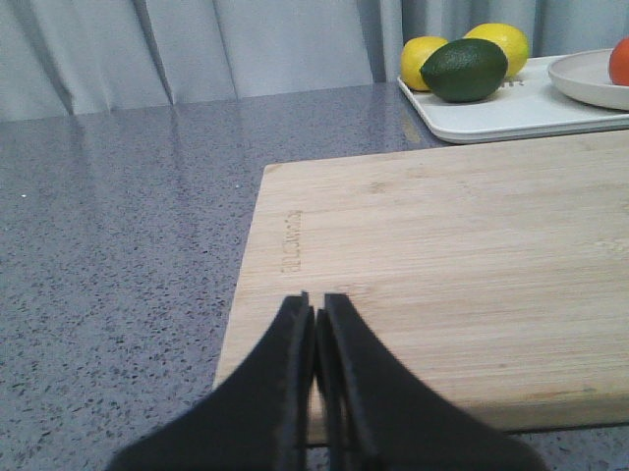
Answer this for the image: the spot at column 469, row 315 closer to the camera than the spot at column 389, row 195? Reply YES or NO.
YES
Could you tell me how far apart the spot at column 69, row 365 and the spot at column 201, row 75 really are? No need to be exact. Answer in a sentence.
I get 19 inches.
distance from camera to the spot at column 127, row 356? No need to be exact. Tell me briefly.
Depth: 9 inches.
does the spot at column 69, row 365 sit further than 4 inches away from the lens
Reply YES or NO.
YES
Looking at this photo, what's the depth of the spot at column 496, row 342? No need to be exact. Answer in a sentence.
That's 7 inches.
